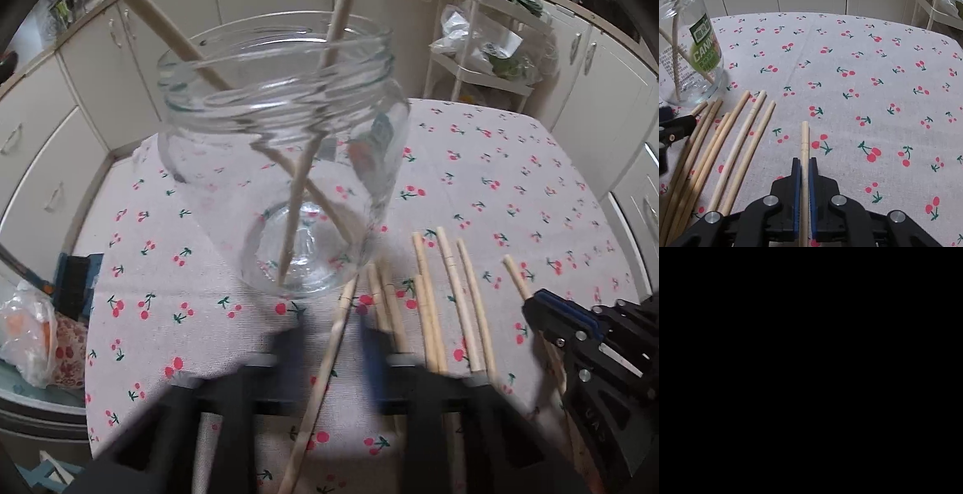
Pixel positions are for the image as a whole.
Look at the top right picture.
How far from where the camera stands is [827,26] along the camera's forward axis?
23.0 centimetres

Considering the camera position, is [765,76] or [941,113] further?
[765,76]

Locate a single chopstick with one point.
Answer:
[804,140]

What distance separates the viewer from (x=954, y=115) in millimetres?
146

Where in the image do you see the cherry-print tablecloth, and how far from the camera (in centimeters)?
[864,73], 18.0 centimeters

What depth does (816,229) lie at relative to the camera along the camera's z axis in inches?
2.58

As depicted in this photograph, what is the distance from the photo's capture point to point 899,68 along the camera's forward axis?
182 mm

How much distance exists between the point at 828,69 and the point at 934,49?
15.8cm

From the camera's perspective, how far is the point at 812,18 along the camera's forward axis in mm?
245

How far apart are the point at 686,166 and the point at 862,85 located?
0.577ft

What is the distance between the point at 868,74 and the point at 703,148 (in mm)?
171

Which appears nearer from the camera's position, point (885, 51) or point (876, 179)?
point (876, 179)

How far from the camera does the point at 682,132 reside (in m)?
0.125

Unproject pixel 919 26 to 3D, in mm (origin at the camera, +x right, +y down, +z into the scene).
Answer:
(537, -469, 718)

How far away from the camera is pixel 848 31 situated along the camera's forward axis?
8.73 inches

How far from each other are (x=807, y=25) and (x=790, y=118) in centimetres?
15.4

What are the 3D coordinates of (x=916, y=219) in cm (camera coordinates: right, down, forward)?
(7.5, 6.8, 10.4)

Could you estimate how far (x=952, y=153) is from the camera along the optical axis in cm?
12.6

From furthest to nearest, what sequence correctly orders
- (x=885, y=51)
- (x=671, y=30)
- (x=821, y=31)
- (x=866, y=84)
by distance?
(x=821, y=31) > (x=885, y=51) > (x=866, y=84) > (x=671, y=30)
